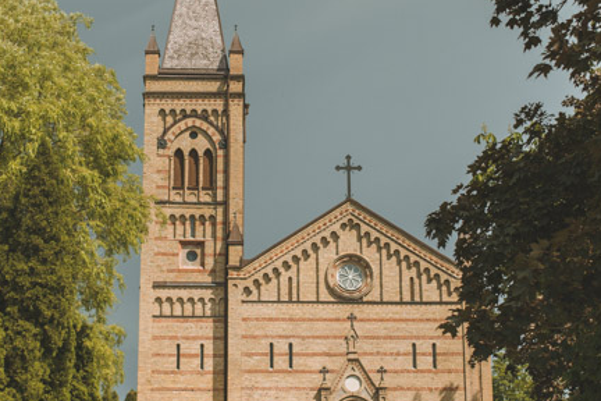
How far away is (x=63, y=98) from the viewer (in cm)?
2542

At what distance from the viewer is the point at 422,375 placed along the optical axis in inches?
1634

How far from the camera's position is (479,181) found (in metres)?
11.8

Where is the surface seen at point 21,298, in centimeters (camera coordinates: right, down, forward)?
(-652, 230, 2153)

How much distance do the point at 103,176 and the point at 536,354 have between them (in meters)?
20.3

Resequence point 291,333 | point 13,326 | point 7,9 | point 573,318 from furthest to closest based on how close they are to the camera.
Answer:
point 291,333 → point 7,9 → point 13,326 → point 573,318

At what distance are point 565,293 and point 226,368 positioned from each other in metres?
33.7

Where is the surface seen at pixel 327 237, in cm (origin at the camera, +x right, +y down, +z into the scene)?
(119, 166, 4260)

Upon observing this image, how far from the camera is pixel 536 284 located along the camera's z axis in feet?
26.8

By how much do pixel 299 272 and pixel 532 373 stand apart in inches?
1193

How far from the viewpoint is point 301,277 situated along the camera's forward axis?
138 feet

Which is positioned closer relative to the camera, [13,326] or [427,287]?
[13,326]

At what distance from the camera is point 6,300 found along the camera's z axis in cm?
2155

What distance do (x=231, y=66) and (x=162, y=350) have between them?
1392 centimetres

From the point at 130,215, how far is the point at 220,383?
1512 cm

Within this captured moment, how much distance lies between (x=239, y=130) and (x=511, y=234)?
3433 centimetres

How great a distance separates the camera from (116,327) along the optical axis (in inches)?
1145

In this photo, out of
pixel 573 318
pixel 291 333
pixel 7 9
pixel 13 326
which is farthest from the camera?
pixel 291 333

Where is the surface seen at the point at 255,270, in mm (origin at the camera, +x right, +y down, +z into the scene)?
(-2056, 3144, 42024)

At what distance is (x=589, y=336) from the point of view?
9529 millimetres

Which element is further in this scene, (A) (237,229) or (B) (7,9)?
(A) (237,229)

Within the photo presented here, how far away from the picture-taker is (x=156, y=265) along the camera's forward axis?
4234cm

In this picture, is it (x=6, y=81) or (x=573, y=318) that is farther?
(x=6, y=81)
